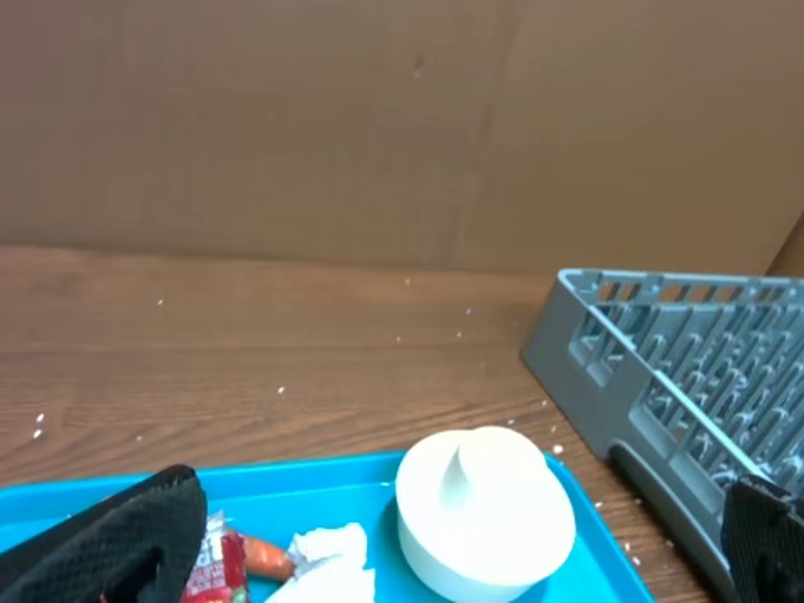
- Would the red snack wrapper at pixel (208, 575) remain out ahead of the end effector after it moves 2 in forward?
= yep
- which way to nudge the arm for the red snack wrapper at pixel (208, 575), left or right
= left
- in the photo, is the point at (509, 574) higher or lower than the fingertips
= lower
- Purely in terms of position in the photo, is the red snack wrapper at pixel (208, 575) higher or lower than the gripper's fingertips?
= lower
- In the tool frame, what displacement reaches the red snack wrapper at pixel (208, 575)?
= 5.3 in to the left / 7.2 in down / 4.8 in forward
